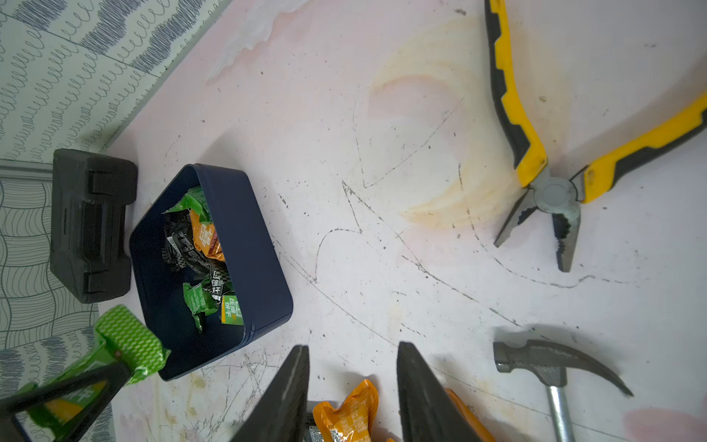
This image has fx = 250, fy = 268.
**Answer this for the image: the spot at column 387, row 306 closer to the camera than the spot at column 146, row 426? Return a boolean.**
true

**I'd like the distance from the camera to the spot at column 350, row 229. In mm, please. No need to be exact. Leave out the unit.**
237

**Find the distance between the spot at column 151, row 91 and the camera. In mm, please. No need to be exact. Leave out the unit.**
448

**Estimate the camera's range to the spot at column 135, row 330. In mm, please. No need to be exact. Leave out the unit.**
221

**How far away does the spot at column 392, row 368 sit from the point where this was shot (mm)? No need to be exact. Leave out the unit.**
218

